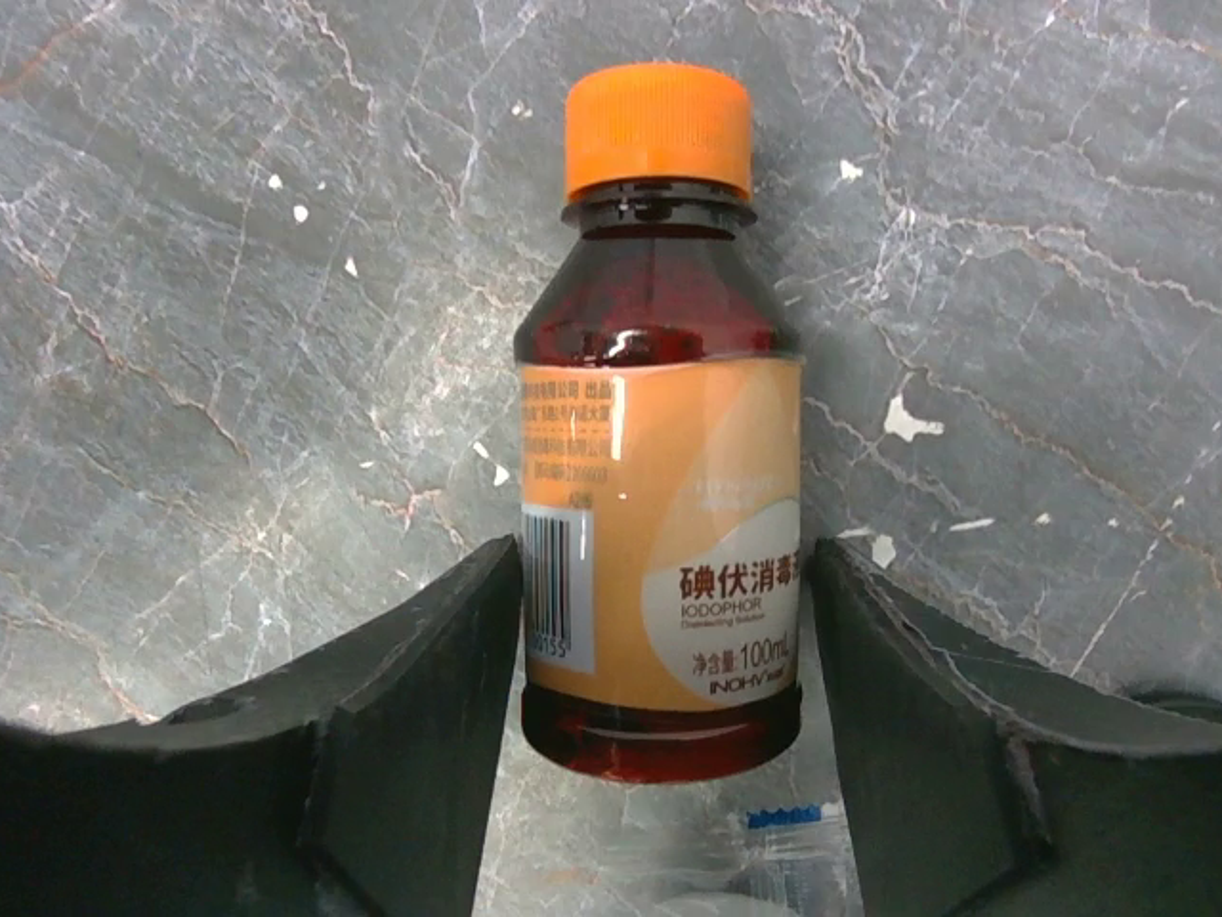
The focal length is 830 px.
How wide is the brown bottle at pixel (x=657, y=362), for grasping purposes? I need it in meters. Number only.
0.04
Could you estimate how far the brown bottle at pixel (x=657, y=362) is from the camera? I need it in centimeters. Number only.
11
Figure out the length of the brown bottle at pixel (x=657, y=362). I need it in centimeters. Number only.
10
